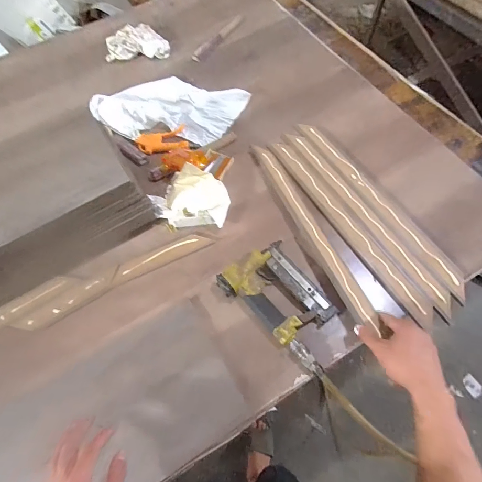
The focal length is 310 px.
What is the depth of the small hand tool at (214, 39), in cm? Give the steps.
Edge pixels: (192, 59), (243, 17)
True span parallel to the image plane ≈ 20.1 cm
Span in the image = √((243 − 192)² + (59 − 17)²) = 66 px
Distance = focal length × true span ÷ span in the image = 310 × 20.1 ÷ 66 = 94.4 cm
